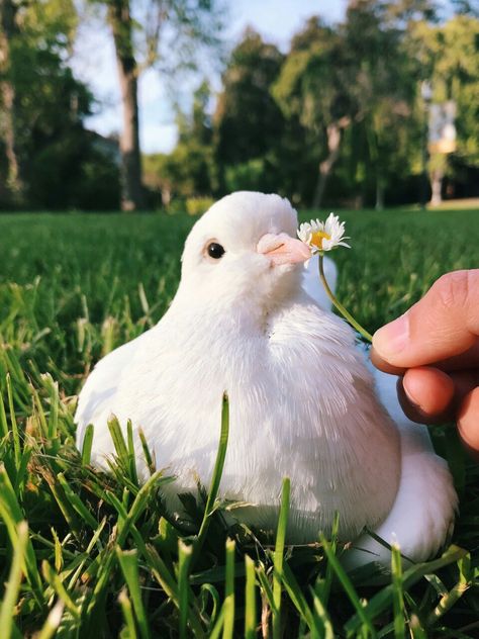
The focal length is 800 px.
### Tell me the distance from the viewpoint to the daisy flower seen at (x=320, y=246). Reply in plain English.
The daisy flower seen at (x=320, y=246) sits 28.3 centimeters from the camera.

